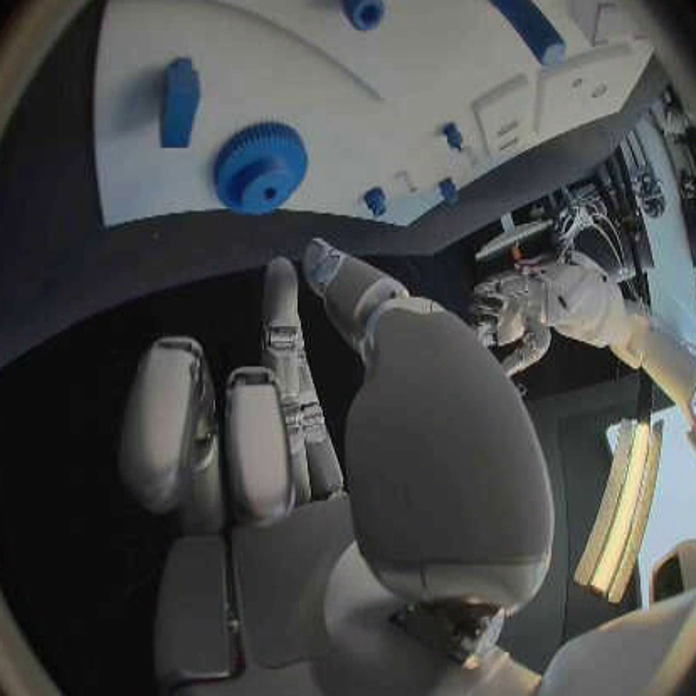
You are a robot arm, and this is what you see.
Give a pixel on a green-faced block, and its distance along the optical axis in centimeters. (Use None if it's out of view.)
None
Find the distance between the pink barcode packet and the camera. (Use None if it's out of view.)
None
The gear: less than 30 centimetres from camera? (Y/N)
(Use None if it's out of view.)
Y
